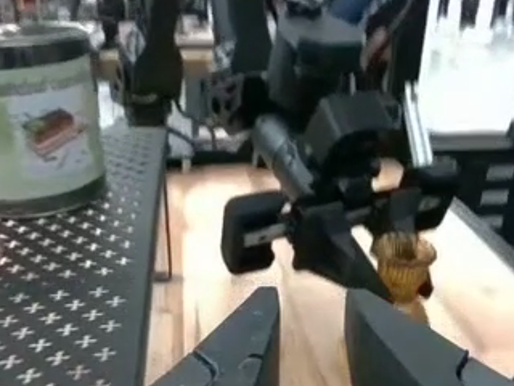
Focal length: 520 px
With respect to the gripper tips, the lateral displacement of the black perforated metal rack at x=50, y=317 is 10 cm to the left.
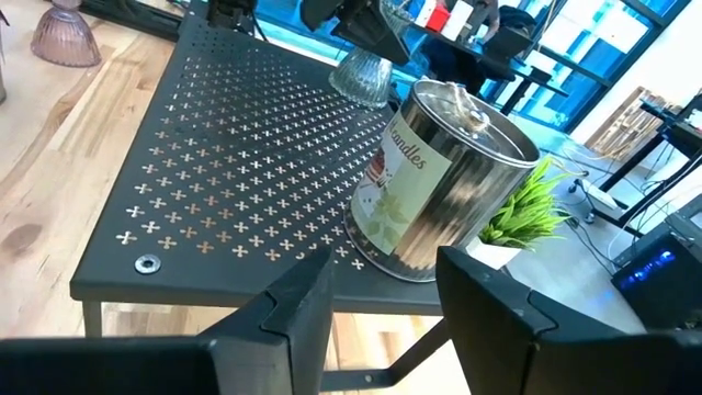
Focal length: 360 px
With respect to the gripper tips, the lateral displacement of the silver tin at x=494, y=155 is 5 cm to the right.
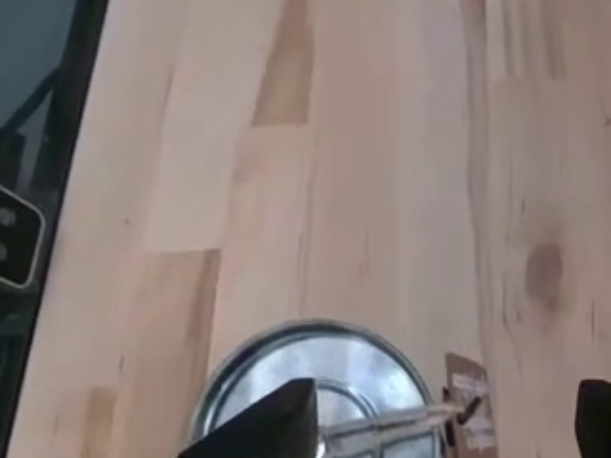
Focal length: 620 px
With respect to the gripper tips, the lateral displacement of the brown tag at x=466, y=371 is 2 cm to the right.
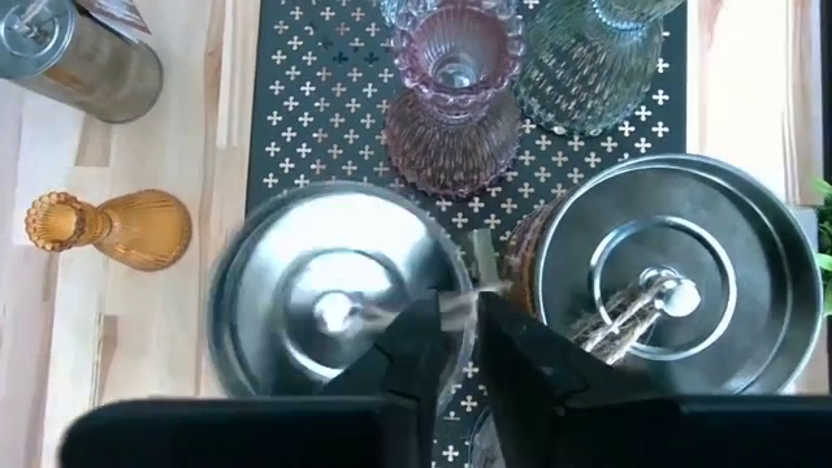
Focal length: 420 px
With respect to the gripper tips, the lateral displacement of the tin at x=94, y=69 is 25 cm to the left.
